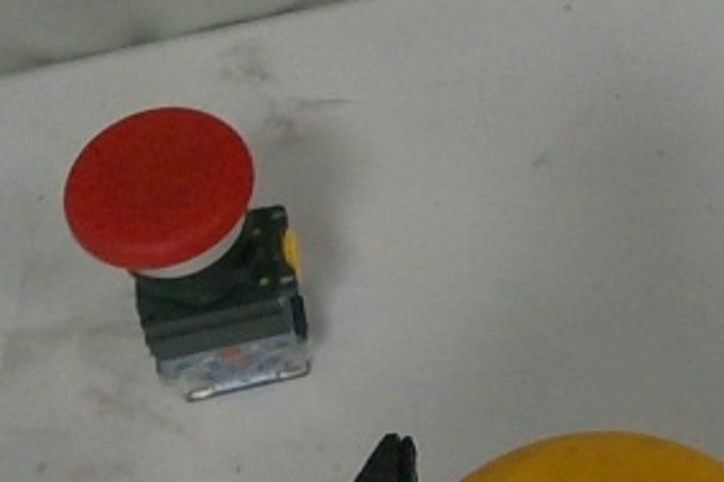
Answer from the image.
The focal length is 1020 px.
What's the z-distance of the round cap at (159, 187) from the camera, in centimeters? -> 20.2 cm
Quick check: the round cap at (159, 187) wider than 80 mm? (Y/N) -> N
